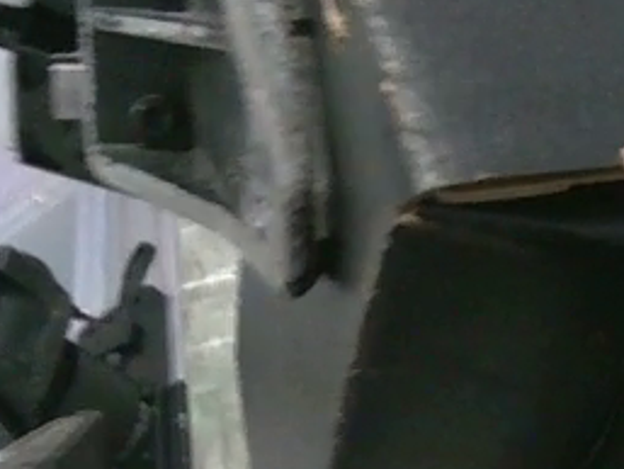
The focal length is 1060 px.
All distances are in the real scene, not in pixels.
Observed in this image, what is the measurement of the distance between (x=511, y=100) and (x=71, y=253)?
71.8 cm

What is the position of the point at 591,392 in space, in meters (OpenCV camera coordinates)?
(0.026, 0.015, 0.097)

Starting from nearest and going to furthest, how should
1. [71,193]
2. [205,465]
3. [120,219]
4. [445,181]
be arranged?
[445,181]
[205,465]
[120,219]
[71,193]

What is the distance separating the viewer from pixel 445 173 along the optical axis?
0.080 m

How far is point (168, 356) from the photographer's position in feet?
2.084

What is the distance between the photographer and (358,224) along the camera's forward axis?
0.308ft

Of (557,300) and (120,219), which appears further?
(120,219)

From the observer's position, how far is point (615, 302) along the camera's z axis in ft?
0.286

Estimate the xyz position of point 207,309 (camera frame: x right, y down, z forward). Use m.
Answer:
(-0.062, 0.046, 0.639)

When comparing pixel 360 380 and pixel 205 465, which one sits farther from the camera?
pixel 205 465

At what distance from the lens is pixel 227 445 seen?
565mm

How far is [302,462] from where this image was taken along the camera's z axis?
0.127 metres

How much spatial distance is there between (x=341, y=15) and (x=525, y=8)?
17 millimetres

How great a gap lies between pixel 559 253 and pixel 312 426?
4.7 centimetres

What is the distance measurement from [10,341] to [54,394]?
0.051 meters

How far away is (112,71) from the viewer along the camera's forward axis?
170 mm

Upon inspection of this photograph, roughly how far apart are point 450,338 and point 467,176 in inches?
0.76

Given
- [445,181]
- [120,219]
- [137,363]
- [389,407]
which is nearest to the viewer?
[445,181]

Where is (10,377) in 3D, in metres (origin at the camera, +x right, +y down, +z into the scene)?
(-0.142, 0.069, 0.507)

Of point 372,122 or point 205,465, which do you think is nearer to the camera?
point 372,122

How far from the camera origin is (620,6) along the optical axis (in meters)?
0.096

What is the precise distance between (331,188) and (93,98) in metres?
0.079

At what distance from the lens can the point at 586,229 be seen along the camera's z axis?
82 mm
